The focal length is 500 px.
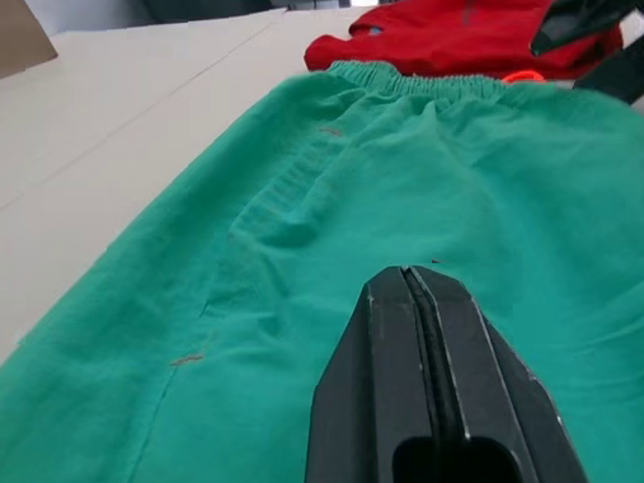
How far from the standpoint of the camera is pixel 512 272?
0.462ft

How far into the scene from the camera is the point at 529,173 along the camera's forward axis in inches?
6.79

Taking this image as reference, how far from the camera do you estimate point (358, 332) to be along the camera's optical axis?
0.230 ft

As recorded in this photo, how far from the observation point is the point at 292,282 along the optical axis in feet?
0.474

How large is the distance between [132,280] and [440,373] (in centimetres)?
9.4

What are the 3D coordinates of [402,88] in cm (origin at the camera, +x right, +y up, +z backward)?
(4.1, 7.8, -25.3)

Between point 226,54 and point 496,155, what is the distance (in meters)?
0.414

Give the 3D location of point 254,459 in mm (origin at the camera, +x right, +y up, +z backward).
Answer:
(-13, -42, -96)

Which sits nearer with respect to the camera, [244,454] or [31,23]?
[244,454]

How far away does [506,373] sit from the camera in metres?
0.063

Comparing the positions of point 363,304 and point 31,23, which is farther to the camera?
point 31,23

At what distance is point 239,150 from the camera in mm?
189

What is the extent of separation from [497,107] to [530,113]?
0.017 metres

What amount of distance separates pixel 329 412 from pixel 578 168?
5.50 inches

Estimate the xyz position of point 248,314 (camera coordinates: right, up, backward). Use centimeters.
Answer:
(-1.9, -1.9, -13.2)

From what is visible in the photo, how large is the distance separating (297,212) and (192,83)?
322mm

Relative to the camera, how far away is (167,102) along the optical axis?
0.403 m

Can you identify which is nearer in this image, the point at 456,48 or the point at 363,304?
the point at 363,304

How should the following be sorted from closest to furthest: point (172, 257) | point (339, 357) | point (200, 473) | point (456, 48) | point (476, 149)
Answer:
point (339, 357)
point (200, 473)
point (172, 257)
point (476, 149)
point (456, 48)

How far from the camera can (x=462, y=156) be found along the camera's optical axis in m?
0.196

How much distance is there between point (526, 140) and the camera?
7.26 inches

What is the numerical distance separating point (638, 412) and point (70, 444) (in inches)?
4.49

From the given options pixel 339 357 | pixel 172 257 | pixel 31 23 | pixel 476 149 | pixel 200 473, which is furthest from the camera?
pixel 31 23
